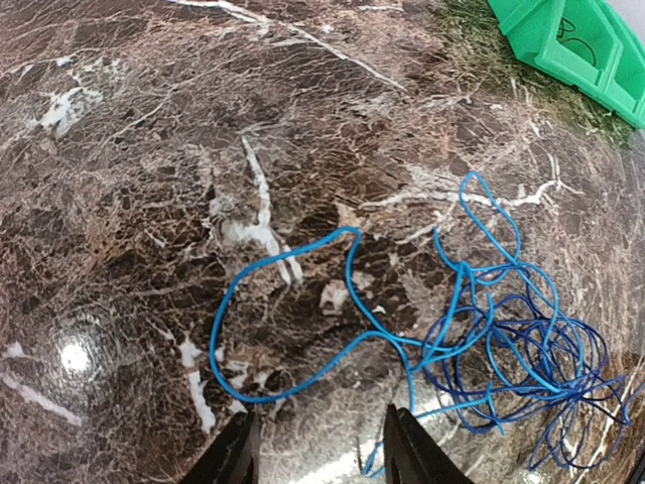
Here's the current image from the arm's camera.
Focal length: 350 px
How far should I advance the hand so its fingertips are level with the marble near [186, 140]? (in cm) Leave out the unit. 8.8
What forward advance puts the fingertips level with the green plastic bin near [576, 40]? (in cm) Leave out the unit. 26.5
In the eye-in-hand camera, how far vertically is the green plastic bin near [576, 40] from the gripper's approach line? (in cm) up: 18.6
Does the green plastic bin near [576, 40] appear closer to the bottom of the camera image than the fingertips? no
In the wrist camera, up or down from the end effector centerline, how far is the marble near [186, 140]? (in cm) up: 7.1
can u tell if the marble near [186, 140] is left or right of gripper left
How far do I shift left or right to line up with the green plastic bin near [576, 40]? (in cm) right: 28.5
